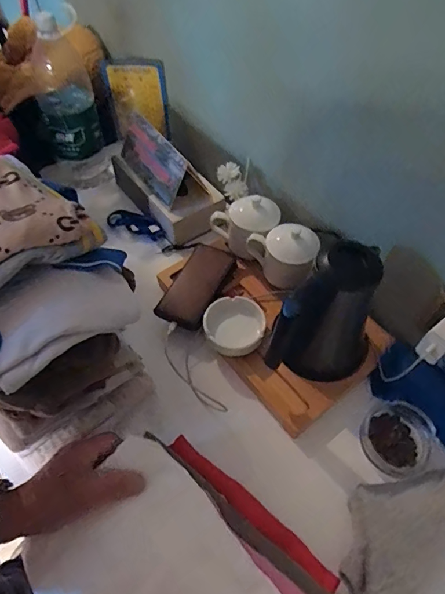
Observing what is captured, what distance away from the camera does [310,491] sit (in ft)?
2.022

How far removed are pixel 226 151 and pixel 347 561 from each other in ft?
3.025

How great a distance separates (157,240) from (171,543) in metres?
0.556

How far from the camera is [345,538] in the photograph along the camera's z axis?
57.7 cm

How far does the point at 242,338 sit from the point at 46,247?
330mm

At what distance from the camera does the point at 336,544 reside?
575mm

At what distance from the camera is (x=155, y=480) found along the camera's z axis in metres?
0.501

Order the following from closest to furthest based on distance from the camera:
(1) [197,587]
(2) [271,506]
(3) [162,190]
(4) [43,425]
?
(1) [197,587] → (4) [43,425] → (2) [271,506] → (3) [162,190]

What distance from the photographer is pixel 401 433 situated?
63.4 cm

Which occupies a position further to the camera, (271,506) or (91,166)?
(91,166)

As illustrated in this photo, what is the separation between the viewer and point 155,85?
0.950 meters

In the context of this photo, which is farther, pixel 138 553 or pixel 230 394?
pixel 230 394

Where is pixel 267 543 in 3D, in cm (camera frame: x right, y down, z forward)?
(5.4, 29.1, 50.4)

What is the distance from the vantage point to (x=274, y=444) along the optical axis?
2.116ft

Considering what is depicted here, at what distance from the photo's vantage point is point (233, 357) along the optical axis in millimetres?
680

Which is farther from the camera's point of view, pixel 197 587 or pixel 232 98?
pixel 232 98

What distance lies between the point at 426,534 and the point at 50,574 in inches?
16.81

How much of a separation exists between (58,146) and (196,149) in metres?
0.353

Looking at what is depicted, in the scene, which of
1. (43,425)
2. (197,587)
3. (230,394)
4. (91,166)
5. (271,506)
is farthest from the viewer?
(91,166)

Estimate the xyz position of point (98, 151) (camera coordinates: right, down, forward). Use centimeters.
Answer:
(-27.0, -31.8, 94.1)

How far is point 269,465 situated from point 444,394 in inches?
11.10

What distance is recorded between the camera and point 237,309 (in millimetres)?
718

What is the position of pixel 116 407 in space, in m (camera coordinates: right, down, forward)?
(-0.156, 0.163, 0.632)
